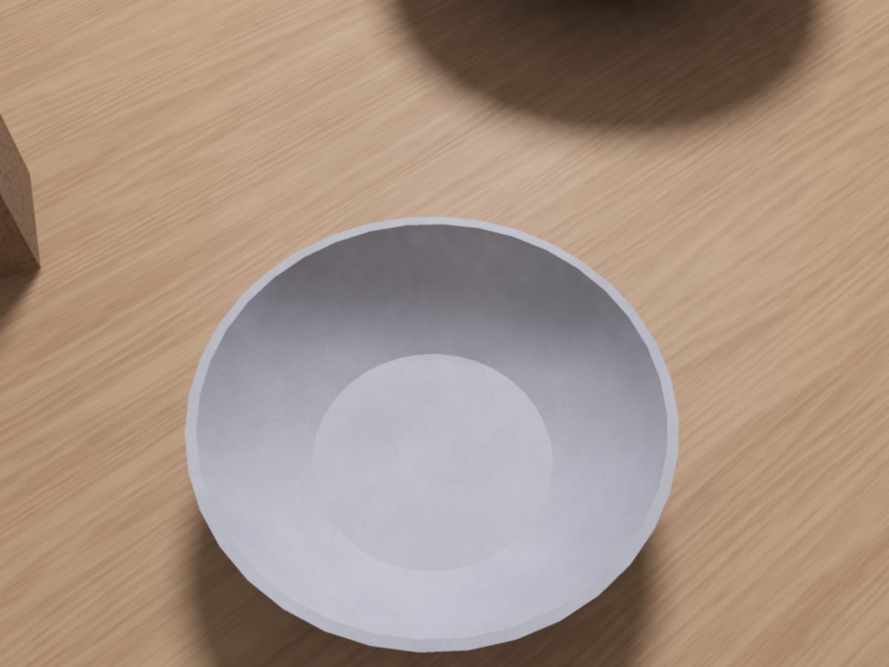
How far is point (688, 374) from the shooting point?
0.32 meters

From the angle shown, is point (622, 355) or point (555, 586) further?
point (622, 355)

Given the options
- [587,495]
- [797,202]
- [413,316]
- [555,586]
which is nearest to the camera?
[555,586]

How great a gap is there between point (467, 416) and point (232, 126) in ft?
0.51

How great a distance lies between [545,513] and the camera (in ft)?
0.95

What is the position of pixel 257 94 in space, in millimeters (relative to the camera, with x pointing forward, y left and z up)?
(391, 73, 94)

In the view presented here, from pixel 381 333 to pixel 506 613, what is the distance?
102 millimetres

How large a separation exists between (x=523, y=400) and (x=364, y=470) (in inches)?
2.14

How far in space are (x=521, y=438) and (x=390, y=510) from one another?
46 millimetres

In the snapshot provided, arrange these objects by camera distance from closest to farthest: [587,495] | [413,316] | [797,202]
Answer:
[587,495], [413,316], [797,202]

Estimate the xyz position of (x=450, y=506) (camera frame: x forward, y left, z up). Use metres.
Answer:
(0.292, -0.002, -0.051)

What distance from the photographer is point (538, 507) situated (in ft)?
0.96

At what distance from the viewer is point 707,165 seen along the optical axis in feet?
1.22

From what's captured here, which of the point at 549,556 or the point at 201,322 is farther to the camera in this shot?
the point at 201,322

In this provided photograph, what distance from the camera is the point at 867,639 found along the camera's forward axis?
0.28m

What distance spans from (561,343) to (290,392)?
85mm

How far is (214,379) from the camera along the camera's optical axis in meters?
0.28

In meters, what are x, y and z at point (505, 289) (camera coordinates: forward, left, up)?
(0.316, -0.019, 0.014)

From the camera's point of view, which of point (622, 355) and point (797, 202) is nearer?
point (622, 355)

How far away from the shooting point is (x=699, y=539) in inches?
11.48

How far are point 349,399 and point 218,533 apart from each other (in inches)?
2.77

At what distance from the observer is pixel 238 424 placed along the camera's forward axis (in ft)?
0.94

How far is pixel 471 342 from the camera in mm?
320
